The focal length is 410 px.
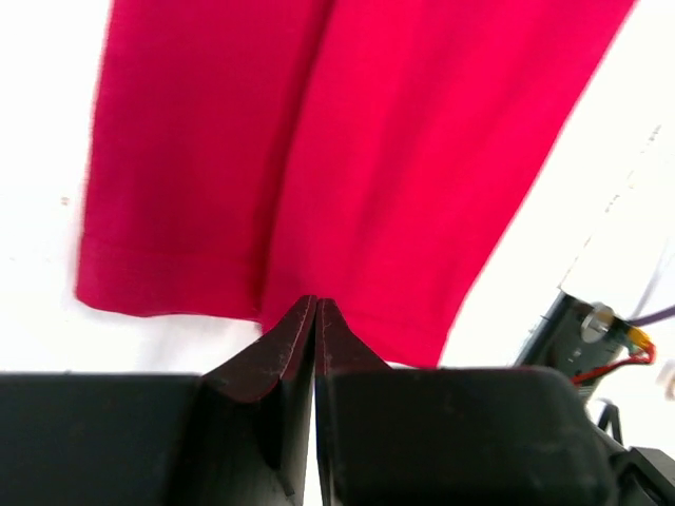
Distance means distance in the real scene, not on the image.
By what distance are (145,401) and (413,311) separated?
7.60 inches

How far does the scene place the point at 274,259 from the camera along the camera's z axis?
0.573 ft

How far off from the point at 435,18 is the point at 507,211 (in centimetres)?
10.0

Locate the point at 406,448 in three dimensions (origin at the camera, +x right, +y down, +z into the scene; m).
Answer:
(0.005, 0.014, 0.030)

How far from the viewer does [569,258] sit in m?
0.259

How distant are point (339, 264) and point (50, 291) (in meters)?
0.113

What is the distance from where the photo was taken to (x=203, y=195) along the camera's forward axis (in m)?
0.156

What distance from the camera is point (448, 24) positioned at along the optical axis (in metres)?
0.163

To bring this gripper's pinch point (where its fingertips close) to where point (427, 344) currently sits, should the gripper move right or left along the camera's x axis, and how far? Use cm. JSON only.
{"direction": "right", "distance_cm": 5.7}

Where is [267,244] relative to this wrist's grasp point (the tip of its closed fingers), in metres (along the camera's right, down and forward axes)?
(-0.022, -0.024, 0.026)

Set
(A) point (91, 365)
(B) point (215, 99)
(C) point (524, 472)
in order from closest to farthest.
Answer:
(C) point (524, 472) → (B) point (215, 99) → (A) point (91, 365)

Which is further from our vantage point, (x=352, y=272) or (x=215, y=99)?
(x=352, y=272)

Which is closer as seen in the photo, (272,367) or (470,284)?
(272,367)

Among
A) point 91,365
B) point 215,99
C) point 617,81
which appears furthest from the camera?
point 617,81

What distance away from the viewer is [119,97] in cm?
13.1

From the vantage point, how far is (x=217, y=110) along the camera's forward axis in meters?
0.145

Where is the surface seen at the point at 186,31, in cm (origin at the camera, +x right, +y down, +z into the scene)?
(-4.6, -7.2, 12.9)

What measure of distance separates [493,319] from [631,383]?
214 mm

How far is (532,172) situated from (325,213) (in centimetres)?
11.1

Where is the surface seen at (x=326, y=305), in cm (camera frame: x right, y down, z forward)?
(-0.2, 1.5, 13.5)

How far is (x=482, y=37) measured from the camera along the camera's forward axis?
0.170 meters

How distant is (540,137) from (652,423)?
0.392m

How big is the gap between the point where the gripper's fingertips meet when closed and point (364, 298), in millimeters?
57

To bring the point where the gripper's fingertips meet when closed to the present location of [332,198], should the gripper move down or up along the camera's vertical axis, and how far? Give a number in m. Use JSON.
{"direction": "up", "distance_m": 0.042}

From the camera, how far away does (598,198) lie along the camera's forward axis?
0.810 feet

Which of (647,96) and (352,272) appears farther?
(647,96)

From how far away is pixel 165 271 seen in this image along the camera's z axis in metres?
0.157
